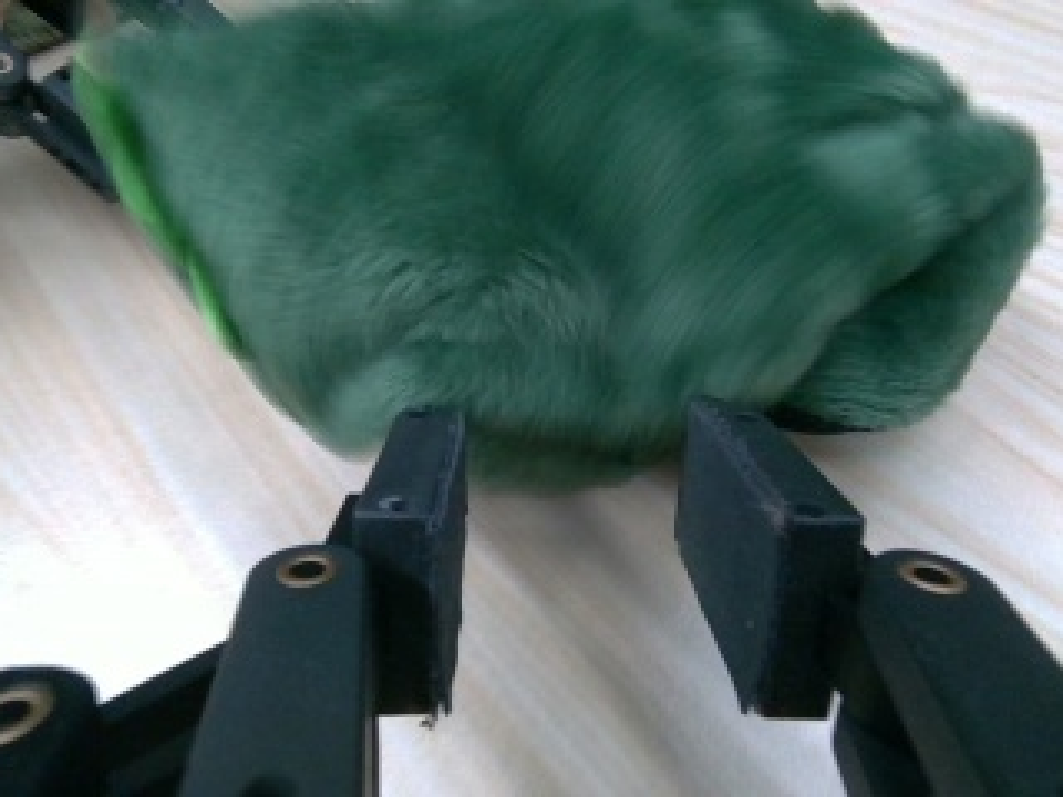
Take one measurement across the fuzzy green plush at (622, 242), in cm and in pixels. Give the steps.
True span ~ 15.7 cm
Edges: (157, 242), (1034, 242)
Span in the image = 1034 - 157 = 877 px
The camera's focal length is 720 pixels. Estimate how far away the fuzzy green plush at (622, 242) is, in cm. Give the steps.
Depth = focal length * true span / span in the image = 720 * 15.7 / 877 = 12.9 cm
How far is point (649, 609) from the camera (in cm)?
14.4
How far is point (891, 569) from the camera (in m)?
0.07
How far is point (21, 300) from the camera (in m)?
0.22
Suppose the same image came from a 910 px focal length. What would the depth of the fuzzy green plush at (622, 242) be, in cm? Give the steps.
Depth = focal length * true span / span in the image = 910 * 15.7 / 877 = 16.3 cm
